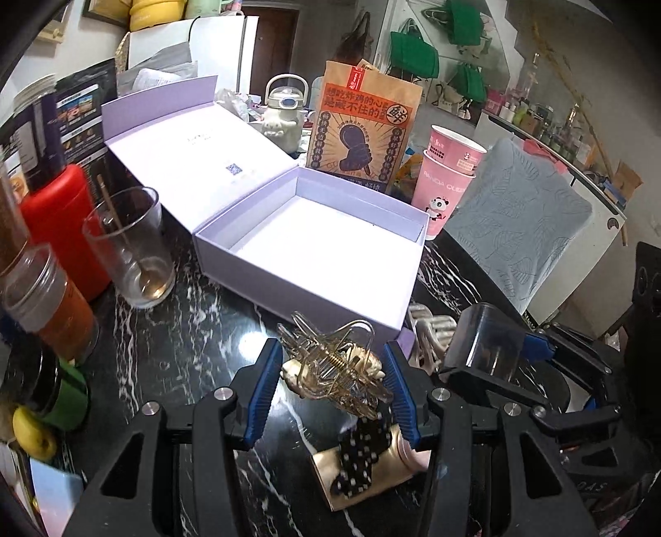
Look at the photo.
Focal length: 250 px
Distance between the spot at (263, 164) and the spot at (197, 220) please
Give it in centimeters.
Somewhere around 14.7 cm.

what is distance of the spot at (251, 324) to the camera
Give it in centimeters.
I'd say 24.7 cm.

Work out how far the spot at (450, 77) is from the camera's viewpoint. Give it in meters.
1.624 m or so.

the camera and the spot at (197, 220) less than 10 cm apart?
no

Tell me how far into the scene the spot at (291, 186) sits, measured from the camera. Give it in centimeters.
The depth is 39.4 cm.

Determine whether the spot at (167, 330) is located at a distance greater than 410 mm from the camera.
no

